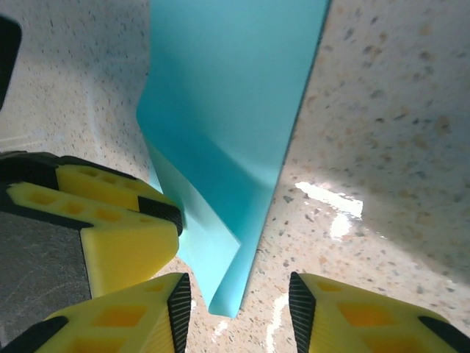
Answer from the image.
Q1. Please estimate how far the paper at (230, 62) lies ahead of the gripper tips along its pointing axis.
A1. 6 cm

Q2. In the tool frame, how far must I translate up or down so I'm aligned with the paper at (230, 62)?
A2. 6 cm up

